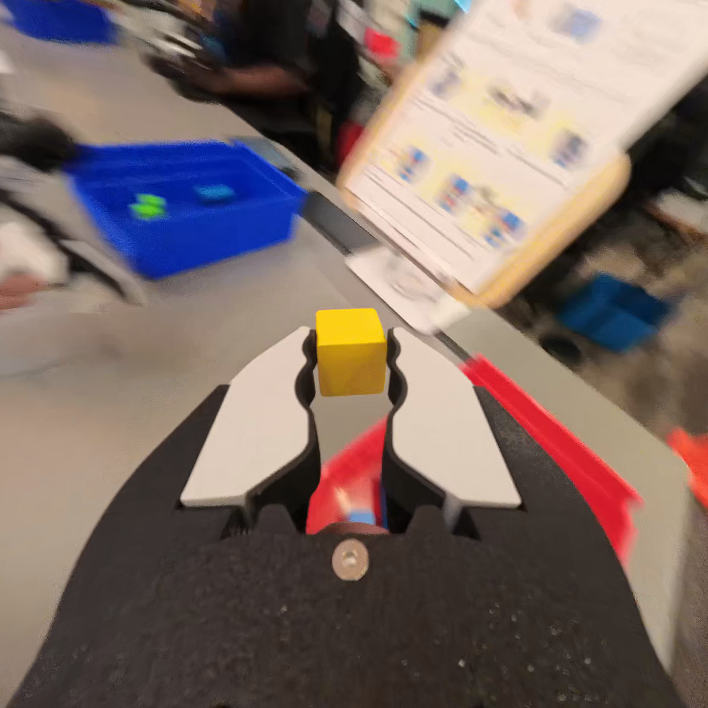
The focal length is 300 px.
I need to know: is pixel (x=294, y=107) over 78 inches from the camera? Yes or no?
no
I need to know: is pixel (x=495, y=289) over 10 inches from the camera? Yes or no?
yes
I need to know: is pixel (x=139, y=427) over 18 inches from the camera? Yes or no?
no
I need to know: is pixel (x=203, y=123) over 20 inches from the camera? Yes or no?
yes
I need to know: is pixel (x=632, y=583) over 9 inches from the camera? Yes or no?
yes
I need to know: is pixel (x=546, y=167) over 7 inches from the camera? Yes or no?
yes
